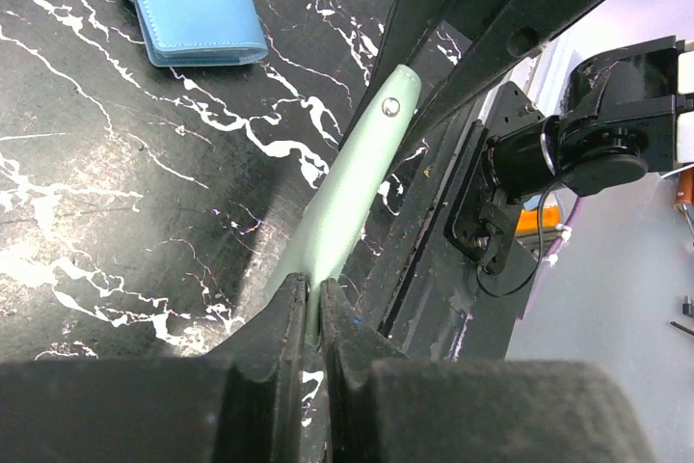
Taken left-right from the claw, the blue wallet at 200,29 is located 7 centimetres left.
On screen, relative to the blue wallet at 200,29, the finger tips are lower.
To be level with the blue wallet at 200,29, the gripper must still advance 17 centimetres.
